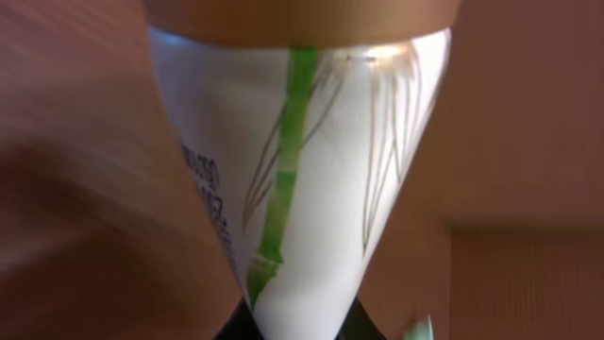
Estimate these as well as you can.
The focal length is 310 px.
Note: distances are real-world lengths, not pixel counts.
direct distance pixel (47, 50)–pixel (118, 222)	0.11 m
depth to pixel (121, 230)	0.19 m
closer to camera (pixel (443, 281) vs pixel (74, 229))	pixel (74, 229)
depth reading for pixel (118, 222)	0.19 m
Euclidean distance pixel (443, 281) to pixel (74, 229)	0.55 m
